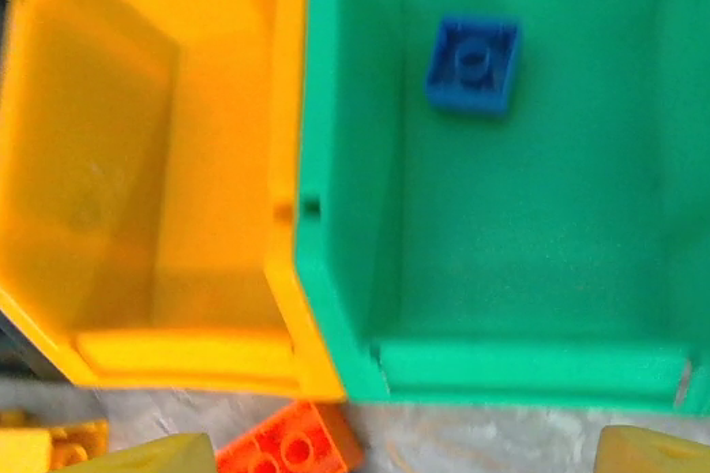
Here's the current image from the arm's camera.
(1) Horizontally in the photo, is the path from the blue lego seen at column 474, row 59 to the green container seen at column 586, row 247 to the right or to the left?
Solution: Right
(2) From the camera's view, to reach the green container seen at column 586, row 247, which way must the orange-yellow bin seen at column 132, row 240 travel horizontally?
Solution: Right
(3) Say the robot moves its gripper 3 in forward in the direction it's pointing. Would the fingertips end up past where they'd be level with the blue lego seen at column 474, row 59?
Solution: No
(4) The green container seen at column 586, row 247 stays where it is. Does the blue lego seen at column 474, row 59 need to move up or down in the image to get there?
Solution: Down
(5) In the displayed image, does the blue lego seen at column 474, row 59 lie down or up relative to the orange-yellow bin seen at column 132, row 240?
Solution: Up
